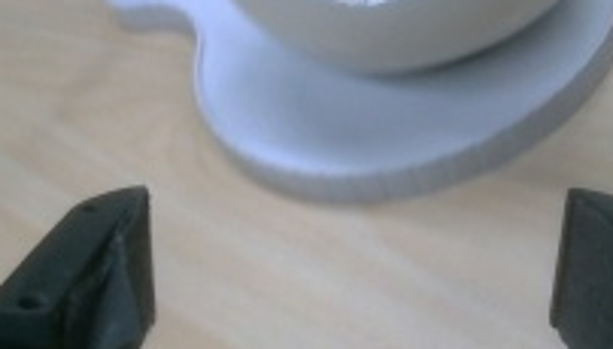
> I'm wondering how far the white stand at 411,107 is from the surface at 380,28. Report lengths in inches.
1.6 in.
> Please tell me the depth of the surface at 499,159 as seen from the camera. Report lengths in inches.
8.4 in.
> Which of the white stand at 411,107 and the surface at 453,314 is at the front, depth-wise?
The surface at 453,314.
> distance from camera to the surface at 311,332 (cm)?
20.3 cm.
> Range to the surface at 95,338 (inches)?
3.0 in.
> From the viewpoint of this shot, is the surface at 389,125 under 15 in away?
Yes.
